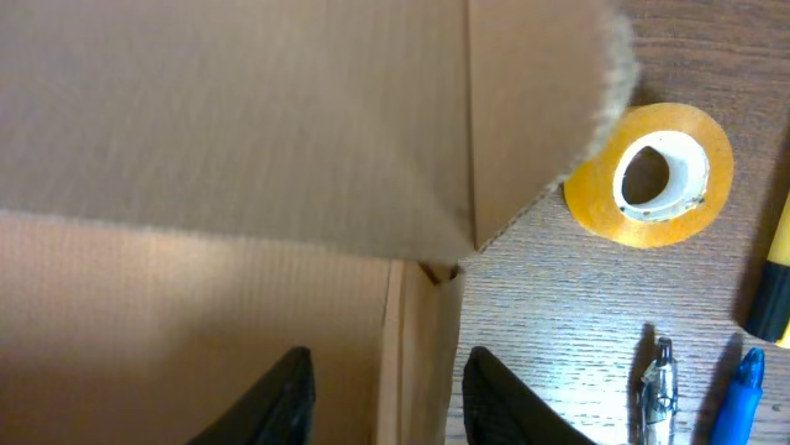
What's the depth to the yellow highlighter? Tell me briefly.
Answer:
About 16.9 cm.
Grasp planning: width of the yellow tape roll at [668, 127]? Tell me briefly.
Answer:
Around 5.6 cm, I'd say.
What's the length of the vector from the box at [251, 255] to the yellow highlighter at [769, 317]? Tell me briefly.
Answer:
roughly 22.0 cm
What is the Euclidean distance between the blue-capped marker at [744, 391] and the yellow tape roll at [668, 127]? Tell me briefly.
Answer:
Approximately 12.7 cm.
